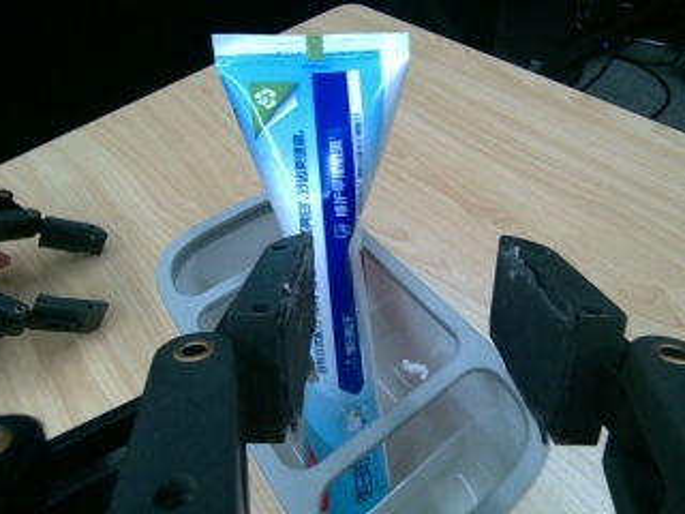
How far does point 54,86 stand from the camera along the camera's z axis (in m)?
0.63

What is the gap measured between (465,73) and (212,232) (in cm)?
35.0

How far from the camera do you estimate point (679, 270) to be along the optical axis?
0.28m

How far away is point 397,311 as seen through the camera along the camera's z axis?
17.8cm

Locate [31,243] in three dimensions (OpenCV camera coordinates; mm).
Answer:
(-240, -11, 371)

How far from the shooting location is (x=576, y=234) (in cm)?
31.1

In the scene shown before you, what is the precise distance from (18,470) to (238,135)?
40.0 centimetres

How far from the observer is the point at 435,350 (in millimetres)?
165

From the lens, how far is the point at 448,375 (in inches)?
5.59

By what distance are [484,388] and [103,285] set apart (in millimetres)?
284

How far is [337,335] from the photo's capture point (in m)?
0.15

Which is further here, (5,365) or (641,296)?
(5,365)

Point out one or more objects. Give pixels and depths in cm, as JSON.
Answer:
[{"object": "holder", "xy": [198, 262], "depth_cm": 19.6}, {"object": "tube", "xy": [326, 161], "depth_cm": 13.9}]

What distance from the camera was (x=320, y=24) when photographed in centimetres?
54.9

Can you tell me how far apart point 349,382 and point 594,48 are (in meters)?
1.76

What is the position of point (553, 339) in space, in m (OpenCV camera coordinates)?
(0.035, 0.014, 0.075)

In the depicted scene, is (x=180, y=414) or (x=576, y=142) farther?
(x=576, y=142)
